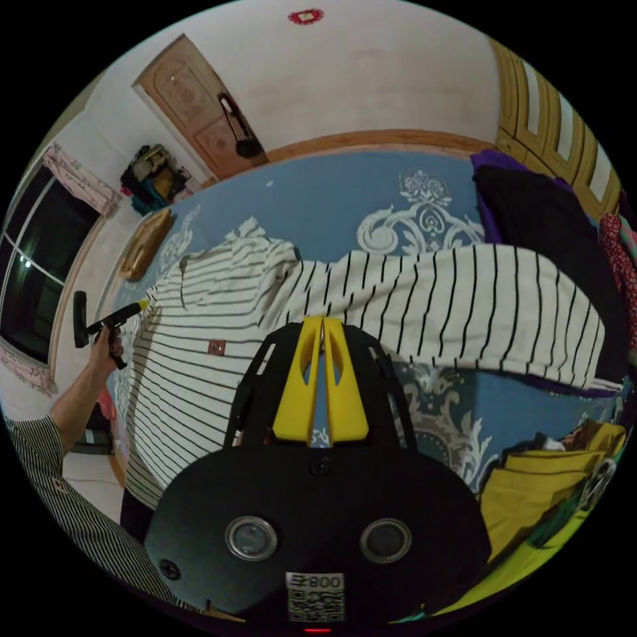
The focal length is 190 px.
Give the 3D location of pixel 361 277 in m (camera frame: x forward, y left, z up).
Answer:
(0.293, -0.068, 0.074)

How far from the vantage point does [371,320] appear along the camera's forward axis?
275mm

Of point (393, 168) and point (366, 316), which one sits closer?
point (366, 316)

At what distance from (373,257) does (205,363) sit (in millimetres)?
400

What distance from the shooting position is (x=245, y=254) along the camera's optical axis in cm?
41.1

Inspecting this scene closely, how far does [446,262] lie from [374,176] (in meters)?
0.342

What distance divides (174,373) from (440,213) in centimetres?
73.1

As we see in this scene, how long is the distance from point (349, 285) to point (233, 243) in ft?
1.162

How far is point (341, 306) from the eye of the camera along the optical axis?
285 mm

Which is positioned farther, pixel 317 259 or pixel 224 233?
pixel 224 233

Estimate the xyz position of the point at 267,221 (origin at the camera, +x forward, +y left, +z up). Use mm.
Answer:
(447, 144, 273)

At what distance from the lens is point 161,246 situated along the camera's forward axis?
2.327 feet

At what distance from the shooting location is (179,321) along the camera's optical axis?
0.429 metres

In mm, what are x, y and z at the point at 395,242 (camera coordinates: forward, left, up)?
(317, -142, 153)

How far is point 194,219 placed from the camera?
648mm

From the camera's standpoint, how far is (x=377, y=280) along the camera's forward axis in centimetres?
28.5

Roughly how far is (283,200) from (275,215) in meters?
0.062

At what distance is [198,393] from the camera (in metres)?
0.336

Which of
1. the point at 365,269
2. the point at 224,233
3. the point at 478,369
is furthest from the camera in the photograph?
the point at 224,233

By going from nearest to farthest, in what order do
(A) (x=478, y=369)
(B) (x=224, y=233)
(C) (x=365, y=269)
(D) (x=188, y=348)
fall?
(A) (x=478, y=369), (C) (x=365, y=269), (D) (x=188, y=348), (B) (x=224, y=233)

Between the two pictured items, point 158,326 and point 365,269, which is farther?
point 158,326

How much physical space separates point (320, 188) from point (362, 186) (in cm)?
11.6

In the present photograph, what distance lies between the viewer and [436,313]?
22.9 cm
